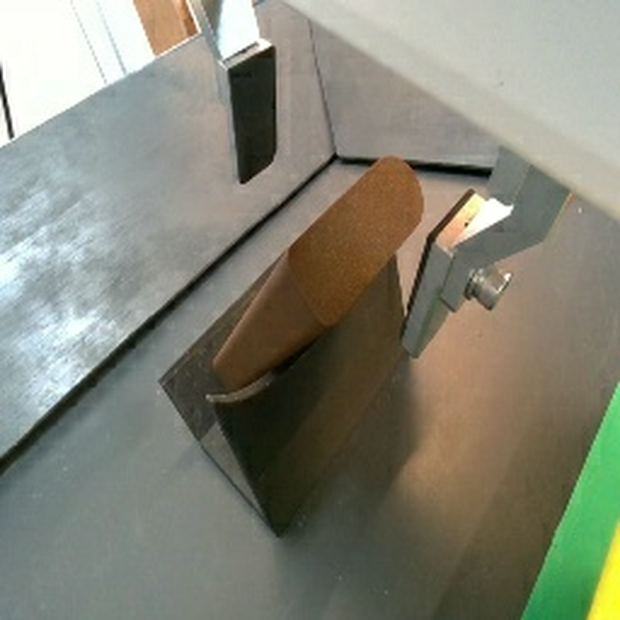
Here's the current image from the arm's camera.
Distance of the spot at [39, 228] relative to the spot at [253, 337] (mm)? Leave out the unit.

299

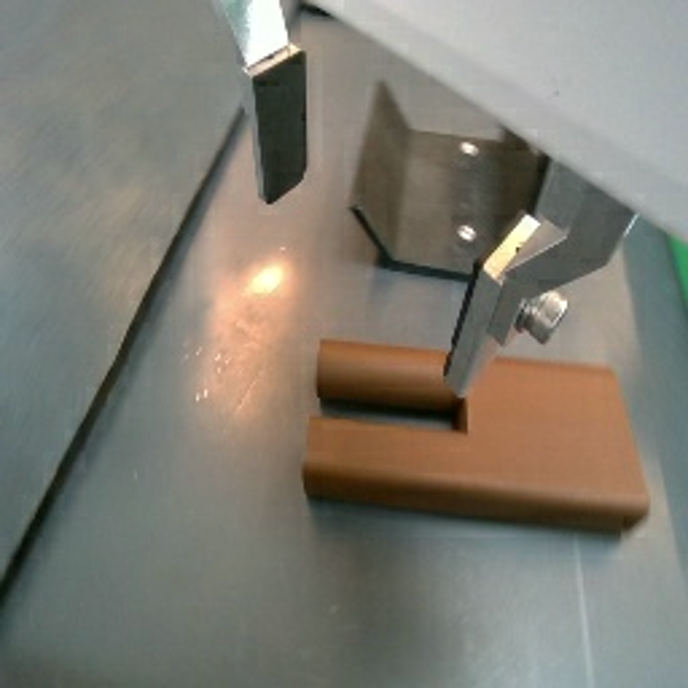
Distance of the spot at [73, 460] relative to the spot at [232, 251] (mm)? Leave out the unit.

136

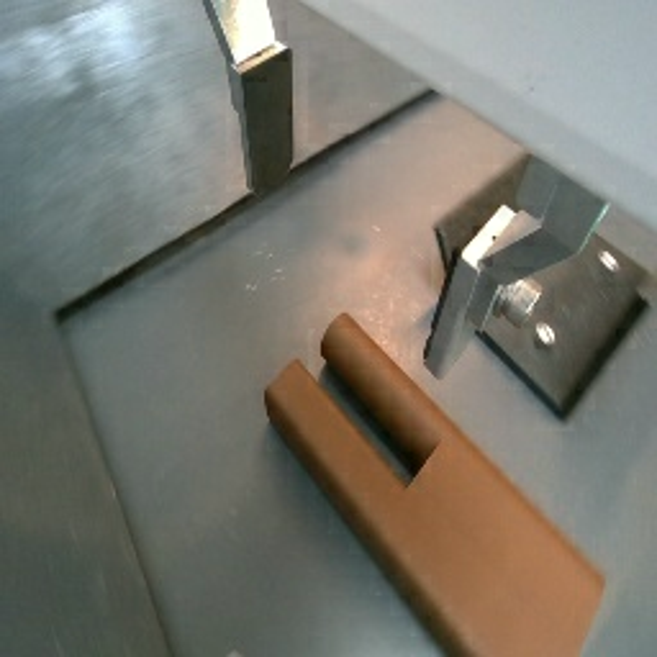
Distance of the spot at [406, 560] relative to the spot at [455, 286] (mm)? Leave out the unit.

97

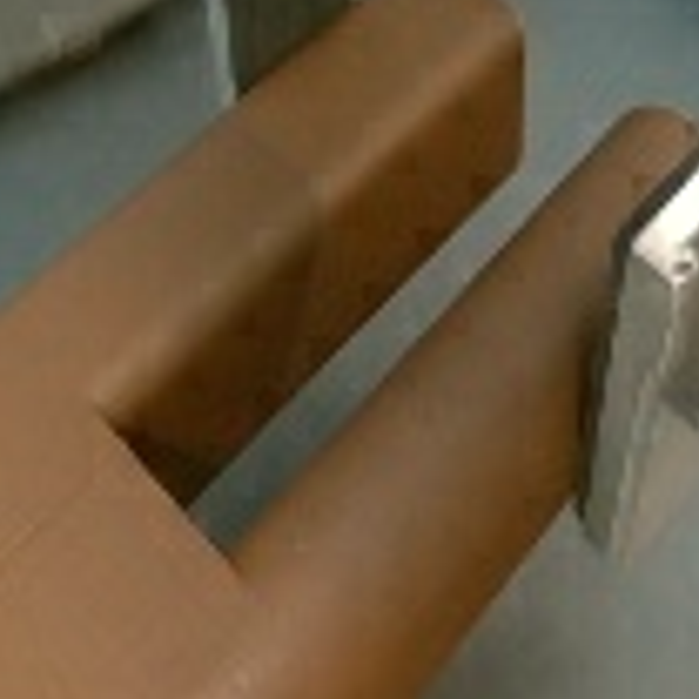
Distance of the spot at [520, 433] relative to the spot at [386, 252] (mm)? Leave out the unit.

36

